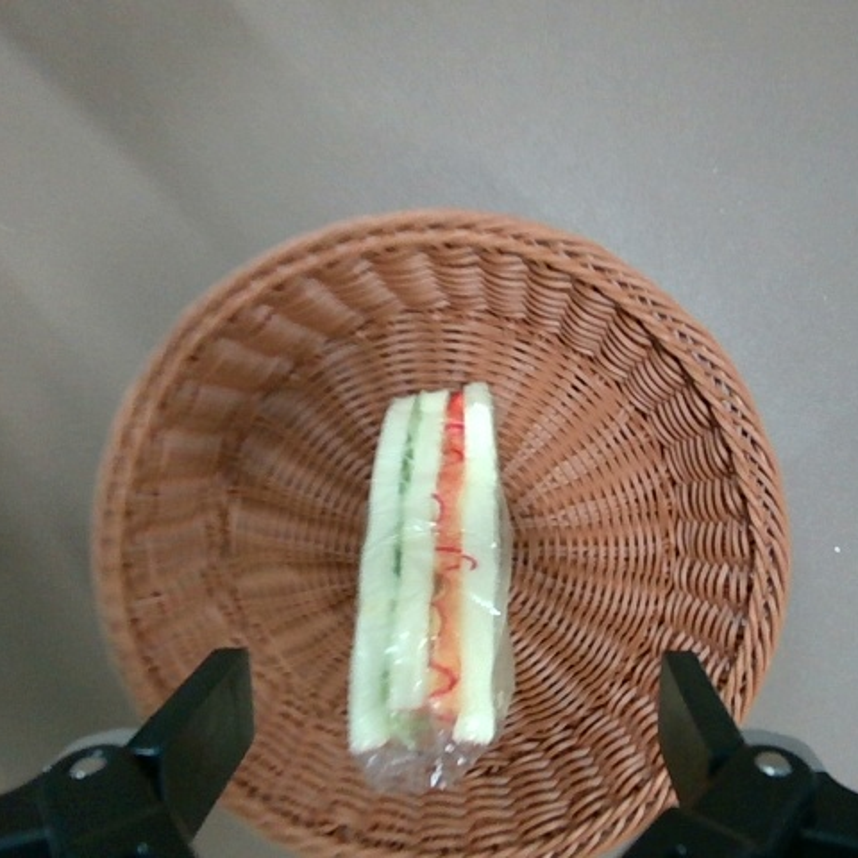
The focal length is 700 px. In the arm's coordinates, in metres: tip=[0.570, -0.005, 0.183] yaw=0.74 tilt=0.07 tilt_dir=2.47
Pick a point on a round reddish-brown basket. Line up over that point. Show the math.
Round reddish-brown basket: pixel (644, 490)
Spot straight below the gripper: (480, 560)
Error right in the image ≈ 0.074 m
Error up in the image ≈ 0.013 m
Image right, in the arm's axes = (cos(yaw), sin(yaw)) = (cos(0.74), sin(0.74)) = (0.738, 0.674)
Image up, in the arm's axes = (-sin(yaw), cos(yaw)) = (-0.674, 0.738)
Move = error right × image right + error up × image up = 0.074 × (0.738, 0.674) + 0.013 × (-0.674, 0.738) = (0.046, 0.059) m
Target = tip + move = (0.570, -0.005) + (0.046, 0.059) = (0.616, 0.054) m
Length of the move = √(0.046² + 0.059²) = 0.075 m
Lined up before the move (within 0.02 m)? 0.075 ≥ 0.02, so no
